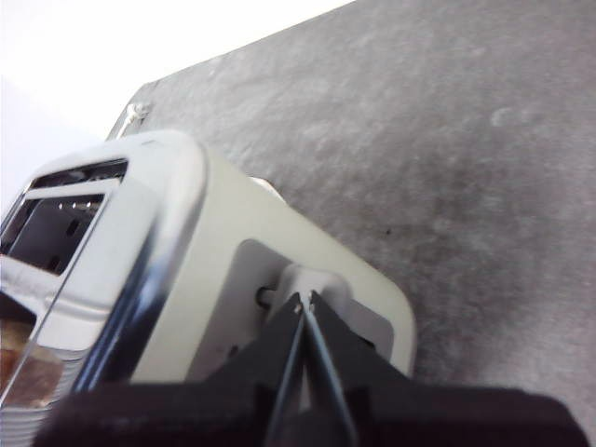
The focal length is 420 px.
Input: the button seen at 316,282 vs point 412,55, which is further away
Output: Looking at the button seen at 316,282 and point 412,55, the one further back is point 412,55.
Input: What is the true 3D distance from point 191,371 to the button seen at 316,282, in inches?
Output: Going straight from point 191,371 to the button seen at 316,282 covers 2 in.
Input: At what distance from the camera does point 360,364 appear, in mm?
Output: Point 360,364 sits 86 mm from the camera.
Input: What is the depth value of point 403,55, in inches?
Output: Along the camera's viewing axis, point 403,55 is 15 in out.
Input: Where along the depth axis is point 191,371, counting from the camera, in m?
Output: Relative to the camera, point 191,371 sits at a depth of 0.13 m.
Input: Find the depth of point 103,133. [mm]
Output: From the lens, point 103,133 is about 1111 mm away.
